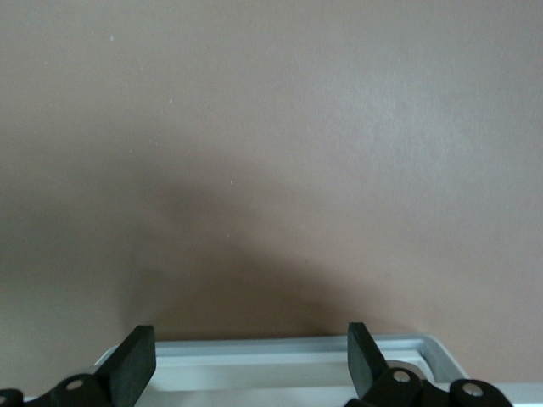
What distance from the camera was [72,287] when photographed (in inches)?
11.66

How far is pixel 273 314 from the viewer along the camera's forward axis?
0.289m

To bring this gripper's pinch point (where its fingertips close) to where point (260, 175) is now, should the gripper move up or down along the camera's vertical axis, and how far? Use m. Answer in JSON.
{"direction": "up", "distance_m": 0.087}

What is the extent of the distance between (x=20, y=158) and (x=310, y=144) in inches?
9.54

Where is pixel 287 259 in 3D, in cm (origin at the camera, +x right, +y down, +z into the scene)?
(1.1, 4.4, 27.7)

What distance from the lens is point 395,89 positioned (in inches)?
9.59

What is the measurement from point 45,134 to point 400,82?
0.285 metres

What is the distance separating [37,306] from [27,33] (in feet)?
0.767

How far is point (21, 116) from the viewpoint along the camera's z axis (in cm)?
26.6

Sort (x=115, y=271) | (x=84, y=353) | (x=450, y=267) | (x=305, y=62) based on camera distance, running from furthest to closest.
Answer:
1. (x=84, y=353)
2. (x=115, y=271)
3. (x=450, y=267)
4. (x=305, y=62)

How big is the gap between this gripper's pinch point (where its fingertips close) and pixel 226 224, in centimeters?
12.4

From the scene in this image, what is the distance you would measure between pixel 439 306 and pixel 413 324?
2.6 cm

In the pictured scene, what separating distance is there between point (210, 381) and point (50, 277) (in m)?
0.172

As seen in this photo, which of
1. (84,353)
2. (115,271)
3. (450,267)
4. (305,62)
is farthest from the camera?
(84,353)

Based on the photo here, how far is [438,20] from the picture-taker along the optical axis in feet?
0.762

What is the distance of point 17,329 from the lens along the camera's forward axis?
1.014 feet

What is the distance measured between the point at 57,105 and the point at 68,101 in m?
0.010

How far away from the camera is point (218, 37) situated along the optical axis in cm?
24.4

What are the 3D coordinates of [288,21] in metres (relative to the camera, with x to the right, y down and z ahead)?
(0.010, -0.136, 0.239)

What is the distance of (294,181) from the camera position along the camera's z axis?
263mm

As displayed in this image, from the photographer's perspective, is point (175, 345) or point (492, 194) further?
point (175, 345)

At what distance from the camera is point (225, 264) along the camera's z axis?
28.2cm

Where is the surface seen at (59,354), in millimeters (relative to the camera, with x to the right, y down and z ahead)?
(-205, 141, 312)

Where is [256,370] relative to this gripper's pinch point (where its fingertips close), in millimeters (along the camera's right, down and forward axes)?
(-4, 73, 108)

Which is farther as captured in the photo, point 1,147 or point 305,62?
point 1,147

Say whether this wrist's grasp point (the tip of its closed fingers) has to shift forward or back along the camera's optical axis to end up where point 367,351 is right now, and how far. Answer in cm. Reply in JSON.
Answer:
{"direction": "back", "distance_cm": 4.3}

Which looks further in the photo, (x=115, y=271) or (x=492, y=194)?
(x=115, y=271)
